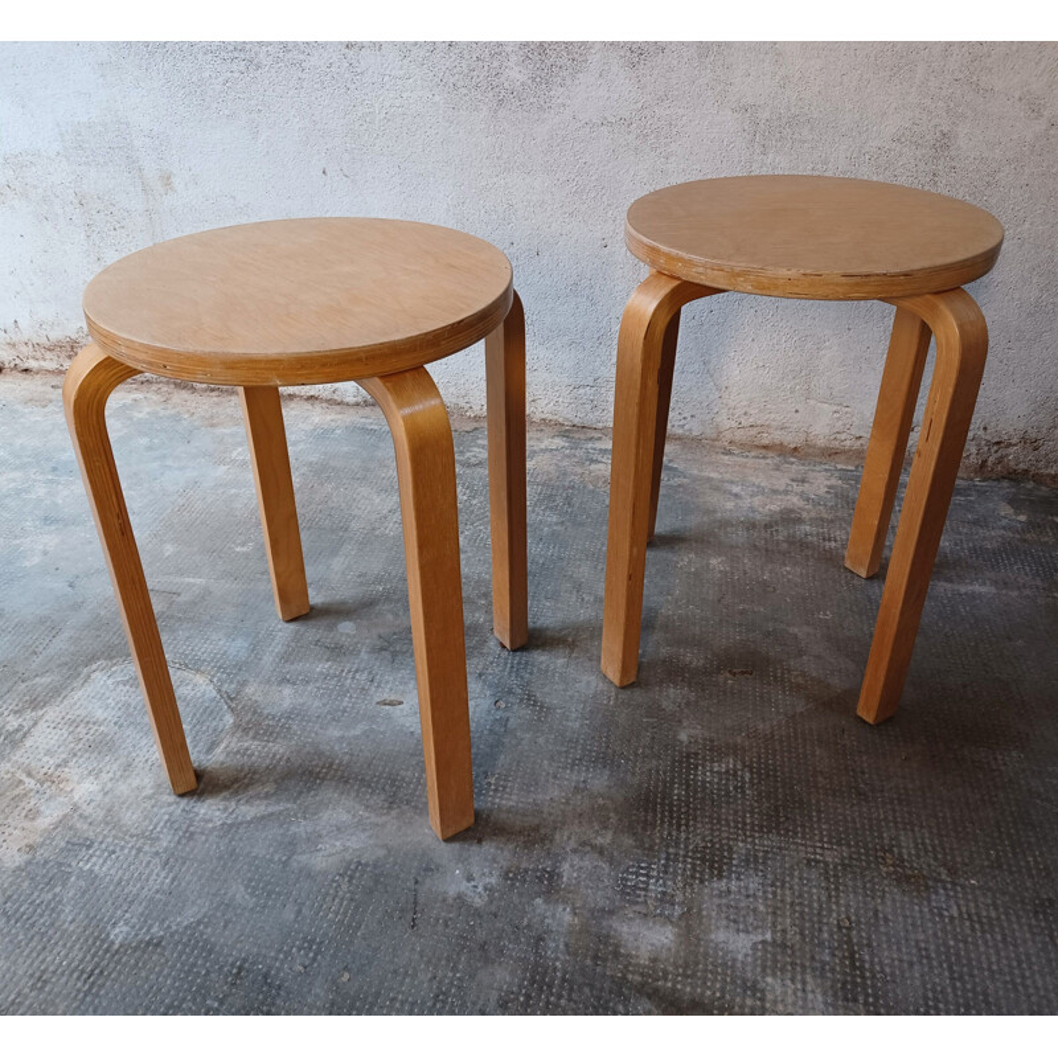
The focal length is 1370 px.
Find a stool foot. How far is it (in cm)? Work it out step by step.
Pixel: (431, 586)
Opposite edges: (411, 372), (455, 832)
Apparent size = √((455 - 411)² + (832 - 372)²) = 462 px
Actual size ≈ 38.0 cm
Distance = focal length × actual size / apparent size = 1370 × 38.0 / 462 = 112.7 cm
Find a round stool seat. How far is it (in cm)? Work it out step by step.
Pixel: (299, 300)
Opposite edges: (85, 316), (509, 284)
Apparent size = √((509 - 85)² + (316 - 284)²) = 425 px
Actual size ≈ 35.0 cm
Distance = focal length × actual size / apparent size = 1370 × 35.0 / 425 = 112.8 cm
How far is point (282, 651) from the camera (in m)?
1.507
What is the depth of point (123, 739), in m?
1.377
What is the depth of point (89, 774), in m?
1.333
